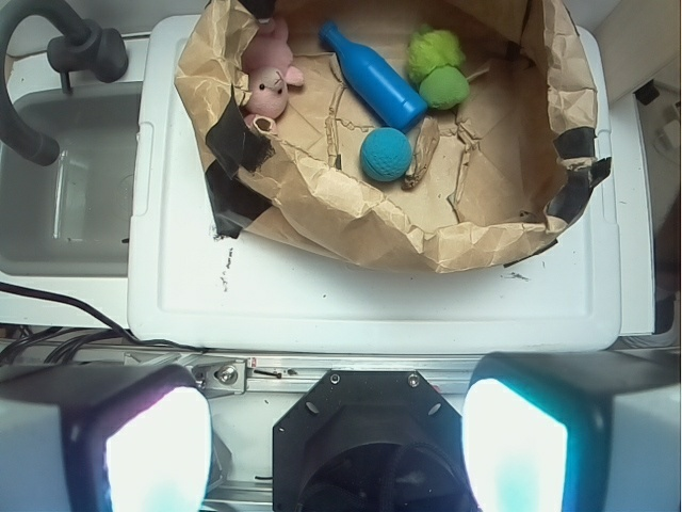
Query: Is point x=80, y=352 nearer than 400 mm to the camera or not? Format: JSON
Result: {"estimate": true}
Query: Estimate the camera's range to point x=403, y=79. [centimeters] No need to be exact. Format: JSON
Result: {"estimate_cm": 28}
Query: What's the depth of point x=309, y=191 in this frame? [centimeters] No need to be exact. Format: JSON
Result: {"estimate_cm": 19}
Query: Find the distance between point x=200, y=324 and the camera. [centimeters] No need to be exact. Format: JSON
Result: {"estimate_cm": 28}
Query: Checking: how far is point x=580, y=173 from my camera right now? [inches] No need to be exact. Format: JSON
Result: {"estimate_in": 8}
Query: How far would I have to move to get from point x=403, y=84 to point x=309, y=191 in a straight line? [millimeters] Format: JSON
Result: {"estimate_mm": 150}
